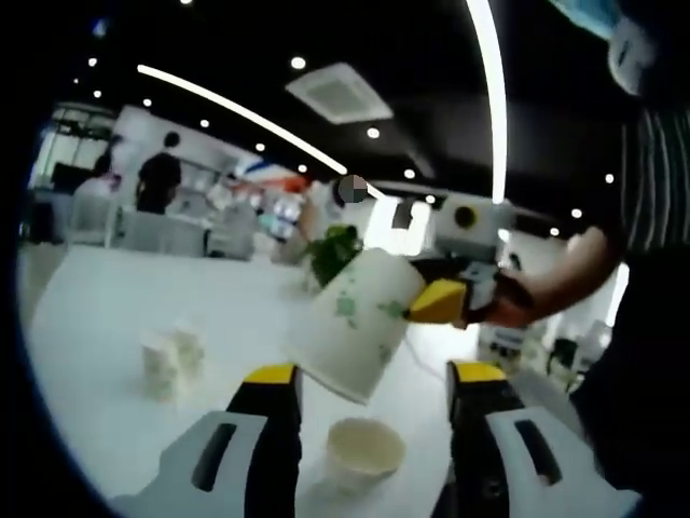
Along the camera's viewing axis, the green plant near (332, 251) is 869 mm out.
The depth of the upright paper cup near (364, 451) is 157 mm.
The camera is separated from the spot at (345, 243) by 887 mm.
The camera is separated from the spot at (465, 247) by 227 mm.
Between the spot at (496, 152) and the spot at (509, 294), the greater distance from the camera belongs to the spot at (496, 152).
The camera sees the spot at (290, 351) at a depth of 118 mm.
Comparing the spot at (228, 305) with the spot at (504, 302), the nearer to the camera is the spot at (504, 302).
